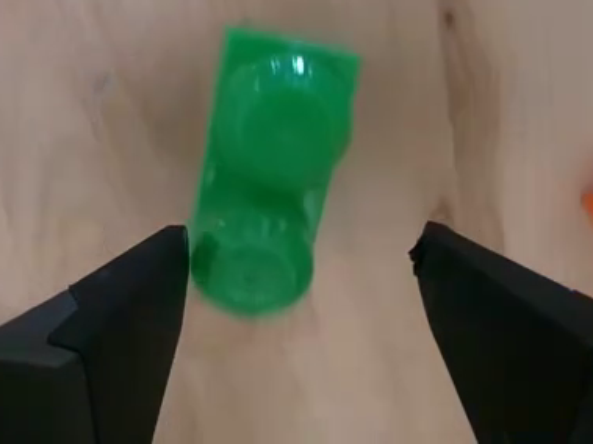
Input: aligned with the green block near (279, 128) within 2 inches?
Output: Yes.
